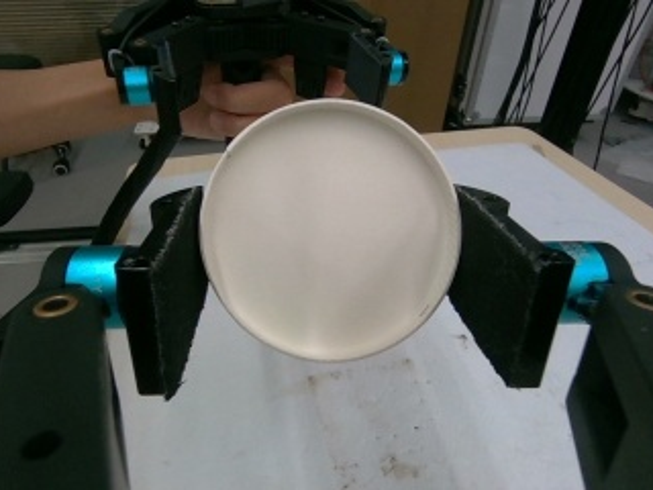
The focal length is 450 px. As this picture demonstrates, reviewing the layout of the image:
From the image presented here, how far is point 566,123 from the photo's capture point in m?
1.350

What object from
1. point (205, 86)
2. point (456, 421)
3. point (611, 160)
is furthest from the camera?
point (611, 160)

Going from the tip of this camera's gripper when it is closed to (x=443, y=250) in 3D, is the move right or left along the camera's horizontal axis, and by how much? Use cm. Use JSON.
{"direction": "right", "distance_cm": 2.6}

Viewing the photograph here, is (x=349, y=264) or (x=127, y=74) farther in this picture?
(x=127, y=74)

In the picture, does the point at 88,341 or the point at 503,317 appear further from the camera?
the point at 503,317

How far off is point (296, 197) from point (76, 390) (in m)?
0.059

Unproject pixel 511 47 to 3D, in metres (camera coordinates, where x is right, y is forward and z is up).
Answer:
(0.745, 1.858, 0.800)

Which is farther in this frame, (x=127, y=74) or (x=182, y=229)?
(x=127, y=74)

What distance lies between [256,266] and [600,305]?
6.4cm

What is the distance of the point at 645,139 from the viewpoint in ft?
7.648

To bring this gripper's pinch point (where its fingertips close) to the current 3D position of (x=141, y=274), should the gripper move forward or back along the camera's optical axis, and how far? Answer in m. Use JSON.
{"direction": "back", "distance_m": 0.041}

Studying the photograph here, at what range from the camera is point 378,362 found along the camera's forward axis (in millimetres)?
314

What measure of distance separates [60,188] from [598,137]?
8.359ft

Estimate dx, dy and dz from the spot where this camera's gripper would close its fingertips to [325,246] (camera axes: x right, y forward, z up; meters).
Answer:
(0.000, -0.014, 0.006)

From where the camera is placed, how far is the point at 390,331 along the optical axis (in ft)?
0.321

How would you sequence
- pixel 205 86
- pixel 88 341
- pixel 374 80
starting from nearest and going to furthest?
1. pixel 88 341
2. pixel 374 80
3. pixel 205 86

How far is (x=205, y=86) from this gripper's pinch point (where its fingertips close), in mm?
193

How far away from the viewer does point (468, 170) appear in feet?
1.811

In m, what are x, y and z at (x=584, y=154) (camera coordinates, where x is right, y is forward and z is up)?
(1.195, 2.160, 0.424)

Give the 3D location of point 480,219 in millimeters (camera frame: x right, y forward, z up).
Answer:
(31, 94, 5)

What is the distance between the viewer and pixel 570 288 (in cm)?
8.3

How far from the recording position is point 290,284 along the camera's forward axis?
0.097 metres

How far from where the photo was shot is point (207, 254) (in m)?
0.092

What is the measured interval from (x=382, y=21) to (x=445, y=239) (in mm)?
168

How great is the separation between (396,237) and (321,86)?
0.553 feet

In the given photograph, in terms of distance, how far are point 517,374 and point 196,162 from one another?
20.58 inches

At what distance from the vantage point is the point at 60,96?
0.296 m
